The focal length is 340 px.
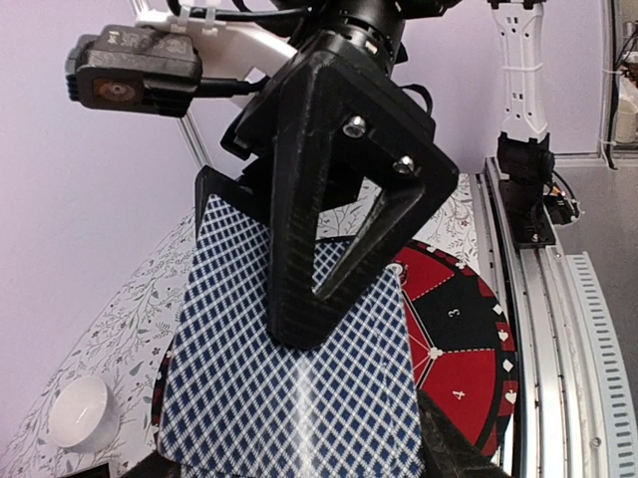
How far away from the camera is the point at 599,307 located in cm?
31.9

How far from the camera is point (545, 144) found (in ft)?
1.309

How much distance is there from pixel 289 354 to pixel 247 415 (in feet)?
0.066

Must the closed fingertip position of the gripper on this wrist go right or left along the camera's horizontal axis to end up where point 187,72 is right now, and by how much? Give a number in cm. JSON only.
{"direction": "left", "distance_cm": 4.6}

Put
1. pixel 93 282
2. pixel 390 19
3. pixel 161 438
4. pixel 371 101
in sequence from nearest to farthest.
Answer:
pixel 161 438
pixel 371 101
pixel 390 19
pixel 93 282

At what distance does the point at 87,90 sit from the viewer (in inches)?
3.93

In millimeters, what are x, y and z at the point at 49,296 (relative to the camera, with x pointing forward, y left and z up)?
(503, 509, -118)

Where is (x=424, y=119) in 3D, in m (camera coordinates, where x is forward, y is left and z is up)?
(0.104, -0.035, 0.038)

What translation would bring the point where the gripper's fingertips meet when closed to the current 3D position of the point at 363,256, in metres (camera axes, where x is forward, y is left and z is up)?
(0.005, -0.013, 0.045)

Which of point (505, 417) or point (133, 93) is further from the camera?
point (505, 417)

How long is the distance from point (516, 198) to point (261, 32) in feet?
1.667

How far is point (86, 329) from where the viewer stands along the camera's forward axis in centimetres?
57.4

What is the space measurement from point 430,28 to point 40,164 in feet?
2.633

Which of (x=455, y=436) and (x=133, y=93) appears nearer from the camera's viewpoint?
(x=455, y=436)

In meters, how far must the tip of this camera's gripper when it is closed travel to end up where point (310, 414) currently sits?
0.023

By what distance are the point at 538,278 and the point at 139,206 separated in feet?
2.633

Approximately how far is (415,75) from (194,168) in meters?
0.631

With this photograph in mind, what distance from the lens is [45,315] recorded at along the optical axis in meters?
0.489

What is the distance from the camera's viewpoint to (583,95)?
0.526 metres

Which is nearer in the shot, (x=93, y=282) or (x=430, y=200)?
(x=430, y=200)

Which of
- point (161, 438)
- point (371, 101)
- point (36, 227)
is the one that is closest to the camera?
point (161, 438)

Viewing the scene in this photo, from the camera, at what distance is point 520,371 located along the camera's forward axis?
31.0 cm

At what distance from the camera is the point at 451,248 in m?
0.495

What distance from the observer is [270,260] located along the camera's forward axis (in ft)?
0.293

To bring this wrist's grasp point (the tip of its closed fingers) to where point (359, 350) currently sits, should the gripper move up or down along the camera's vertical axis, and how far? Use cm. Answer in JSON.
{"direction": "up", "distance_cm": 2.1}

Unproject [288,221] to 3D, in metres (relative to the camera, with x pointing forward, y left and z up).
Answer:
(0.087, 0.007, 0.003)

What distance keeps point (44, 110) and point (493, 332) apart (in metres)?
0.832
